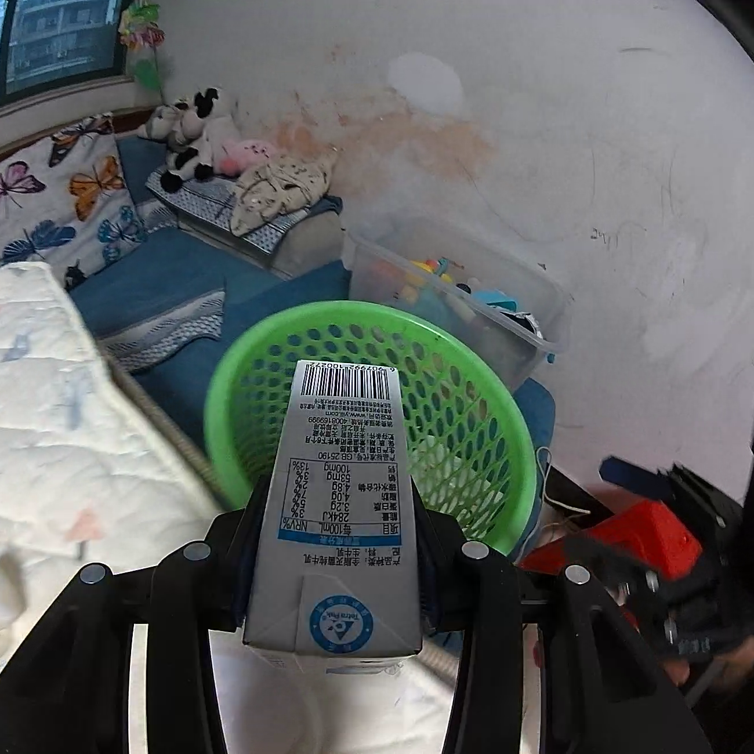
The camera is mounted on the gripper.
For the milk carton at [339, 511], the width is 4.2 cm.
The camera is separated from the milk carton at [339, 511] by 9.3 cm.
The green basket at [478, 372] is at a depth of 33.2 cm.
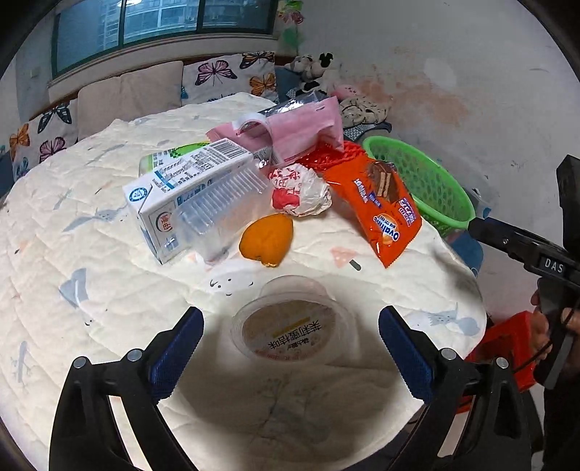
The camera is separated from the green basket at [424, 181] by 46.4 cm.
The milk carton at [173, 188] is at a depth of 13.7 cm.
